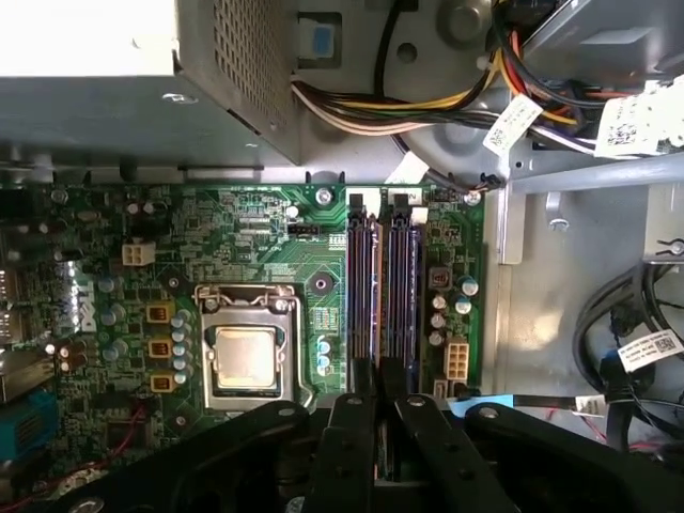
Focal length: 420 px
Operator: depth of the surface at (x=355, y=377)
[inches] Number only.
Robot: 5.9
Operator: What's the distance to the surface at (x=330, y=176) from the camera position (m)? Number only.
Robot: 0.214
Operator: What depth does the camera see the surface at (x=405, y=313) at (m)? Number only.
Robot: 0.201
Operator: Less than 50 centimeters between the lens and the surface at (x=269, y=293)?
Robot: Yes
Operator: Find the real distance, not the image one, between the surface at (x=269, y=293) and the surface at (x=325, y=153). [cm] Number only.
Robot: 7.6
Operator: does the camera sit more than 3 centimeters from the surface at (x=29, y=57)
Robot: Yes
